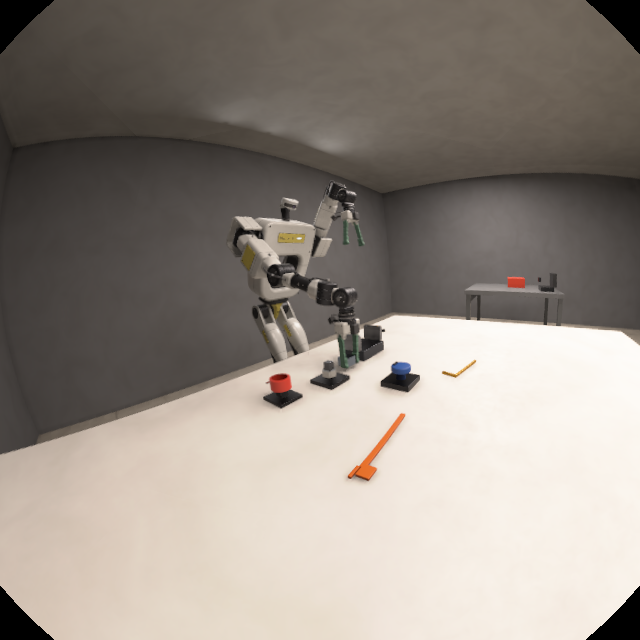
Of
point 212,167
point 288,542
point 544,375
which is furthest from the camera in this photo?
point 212,167

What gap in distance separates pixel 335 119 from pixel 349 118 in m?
0.168

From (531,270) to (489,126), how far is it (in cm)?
294.5

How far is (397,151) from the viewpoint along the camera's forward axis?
3192 millimetres

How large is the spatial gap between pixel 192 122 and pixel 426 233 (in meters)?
4.914

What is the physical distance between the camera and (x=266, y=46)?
1053 millimetres

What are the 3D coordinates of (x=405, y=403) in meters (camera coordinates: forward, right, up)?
(0.648, 0.240, -0.234)

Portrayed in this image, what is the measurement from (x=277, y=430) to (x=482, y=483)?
480mm

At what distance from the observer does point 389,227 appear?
5.609 m

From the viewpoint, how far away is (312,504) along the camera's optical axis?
34.7 cm

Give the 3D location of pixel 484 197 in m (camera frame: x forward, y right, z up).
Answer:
(3.927, 3.366, 2.506)

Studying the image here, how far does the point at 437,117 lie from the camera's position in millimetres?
2103

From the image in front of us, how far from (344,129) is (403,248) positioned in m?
3.450

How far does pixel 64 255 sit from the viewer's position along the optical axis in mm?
1448

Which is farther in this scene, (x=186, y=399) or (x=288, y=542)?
(x=186, y=399)

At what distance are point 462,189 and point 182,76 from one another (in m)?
5.209

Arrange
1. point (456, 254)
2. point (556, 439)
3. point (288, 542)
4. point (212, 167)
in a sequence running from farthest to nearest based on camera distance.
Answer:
1. point (456, 254)
2. point (212, 167)
3. point (556, 439)
4. point (288, 542)

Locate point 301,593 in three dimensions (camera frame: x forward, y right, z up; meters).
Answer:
(0.180, -0.023, -0.347)

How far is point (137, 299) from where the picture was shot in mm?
2104

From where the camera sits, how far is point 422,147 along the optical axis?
9.770 ft

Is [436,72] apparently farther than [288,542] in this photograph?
Yes

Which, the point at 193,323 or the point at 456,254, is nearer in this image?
the point at 193,323

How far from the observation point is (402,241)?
5.470m
